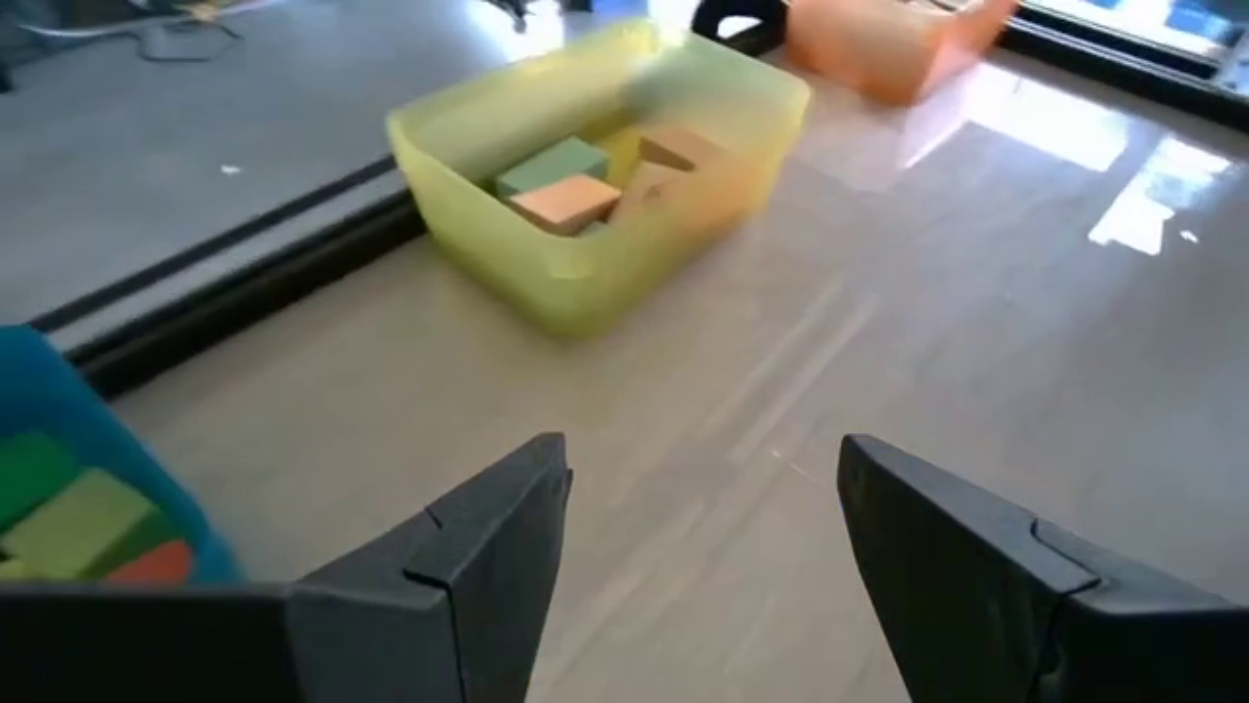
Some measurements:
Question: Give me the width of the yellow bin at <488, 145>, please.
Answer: Roughly 20.3 cm.

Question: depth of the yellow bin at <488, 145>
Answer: Roughly 33.4 cm.

